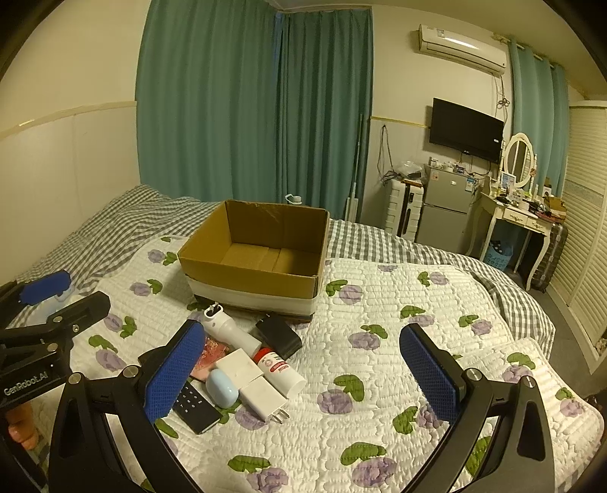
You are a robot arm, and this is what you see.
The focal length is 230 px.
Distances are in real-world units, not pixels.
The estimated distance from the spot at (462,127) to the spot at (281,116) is 170.6 centimetres.
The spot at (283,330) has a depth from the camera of 32.4 centimetres.
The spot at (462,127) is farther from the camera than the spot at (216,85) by 26.8 centimetres.
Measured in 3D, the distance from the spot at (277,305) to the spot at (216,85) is 155.9 centimetres.
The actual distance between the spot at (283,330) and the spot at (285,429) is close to 14.3 centimetres.
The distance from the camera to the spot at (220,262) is 46.5 centimetres.
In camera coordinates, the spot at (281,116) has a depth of 201.3 centimetres.
